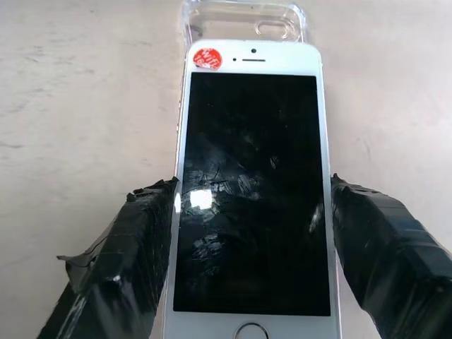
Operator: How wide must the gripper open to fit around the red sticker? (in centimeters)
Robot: 1.1
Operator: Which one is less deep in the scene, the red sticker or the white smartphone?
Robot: white smartphone
